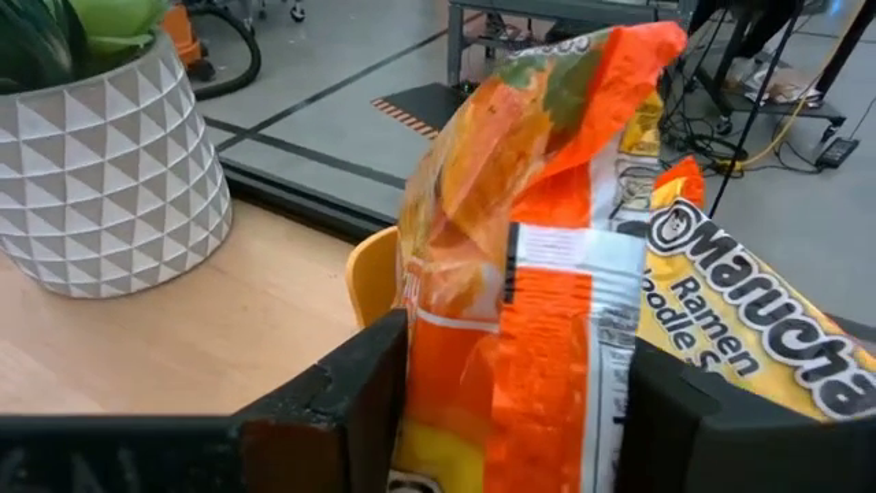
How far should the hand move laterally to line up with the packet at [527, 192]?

Right 0.5 cm

